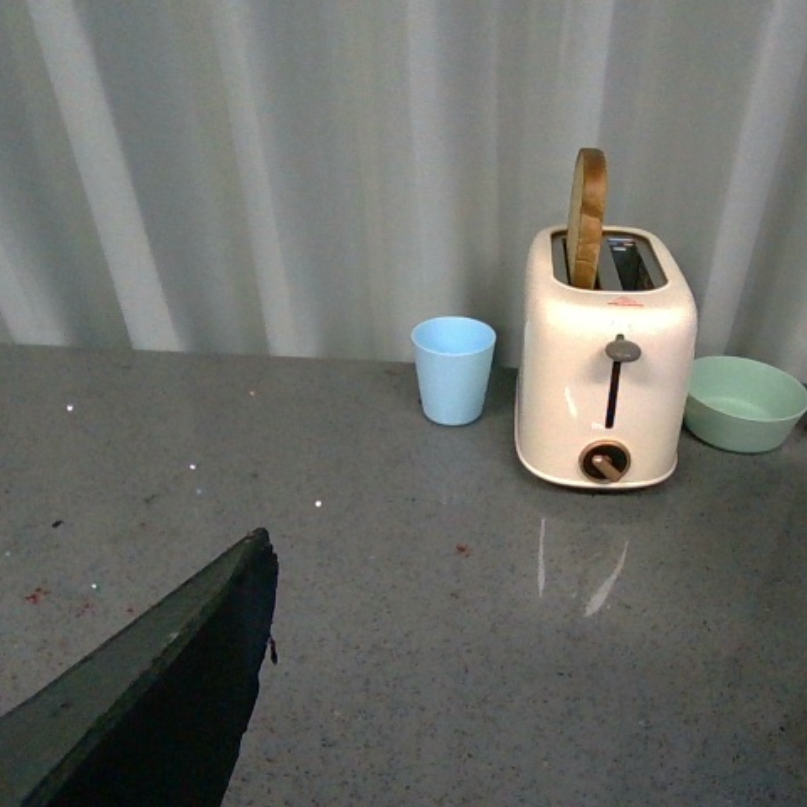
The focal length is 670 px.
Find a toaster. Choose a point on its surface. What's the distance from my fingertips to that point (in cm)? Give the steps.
Where the fingertips would meet: at (549, 555), depth ~ 10.2 cm
Toaster: at (609, 348), depth ~ 46.7 cm
Forward = object depth - fingertip depth = 46.7 - 10.2 = 36.5 cm
Right of the fingertips ~ 7.4 cm
Down from the fingertips ~ -6.6 cm
Distance = sqrt(forward**2 + right**2 + down**2) = sqrt(36.5**2 + 7.4**2 + (-6.6)**2) = 37.8 cm
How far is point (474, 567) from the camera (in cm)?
48.9
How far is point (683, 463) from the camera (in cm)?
61.1
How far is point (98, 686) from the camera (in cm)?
6.6
